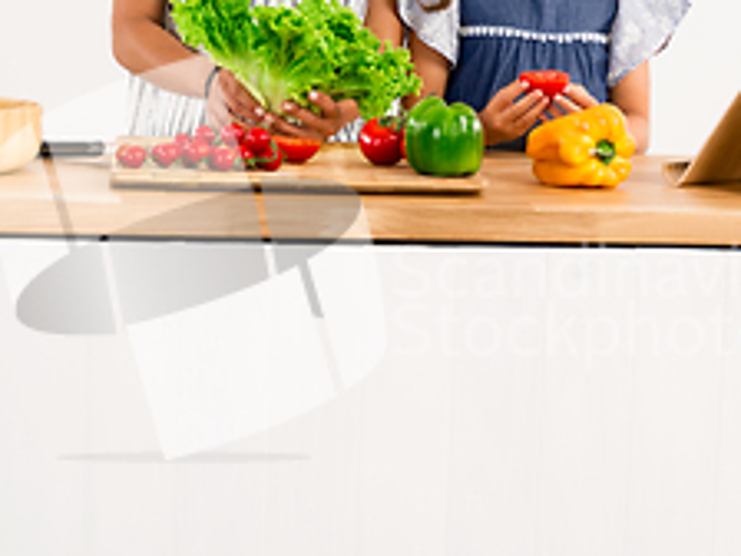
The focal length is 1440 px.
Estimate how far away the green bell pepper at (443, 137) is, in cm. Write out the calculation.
Edges: (435, 96), (435, 177)
True size ≈ 9.1 cm
Size in pixels = 177 − 96 = 81 px
Depth = focal length × true size / size in pixels = 1440 × 9.1 / 81 = 161.8 cm
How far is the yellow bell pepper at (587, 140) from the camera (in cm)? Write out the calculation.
Edges: (525, 145), (635, 145)
True size ≈ 12.7 cm
Size in pixels = 635 − 525 = 110 px
Depth = focal length × true size / size in pixels = 1440 × 12.7 / 110 = 166.3 cm
